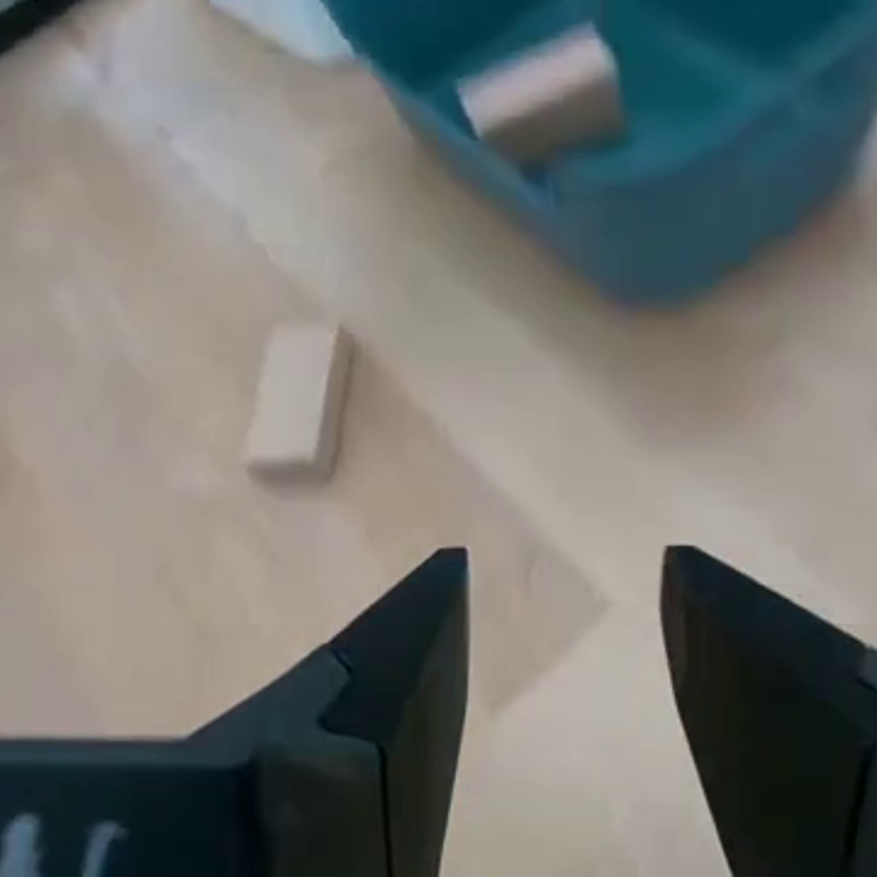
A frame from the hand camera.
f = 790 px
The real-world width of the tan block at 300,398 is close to 3.1 cm.
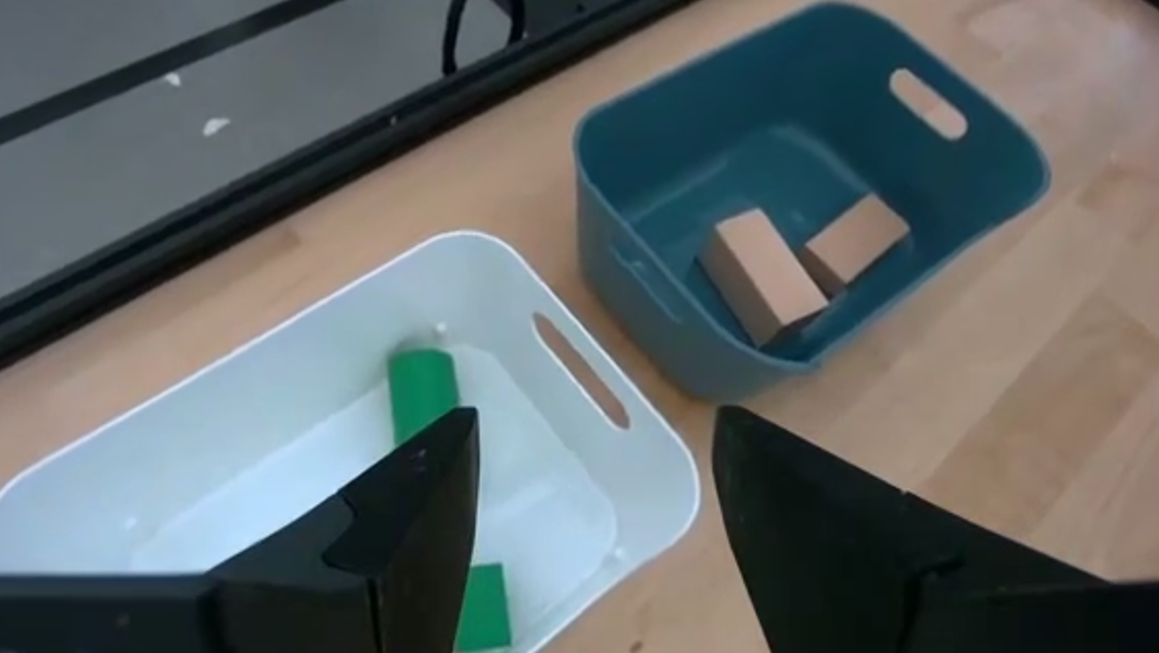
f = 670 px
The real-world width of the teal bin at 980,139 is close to 21.1 cm.
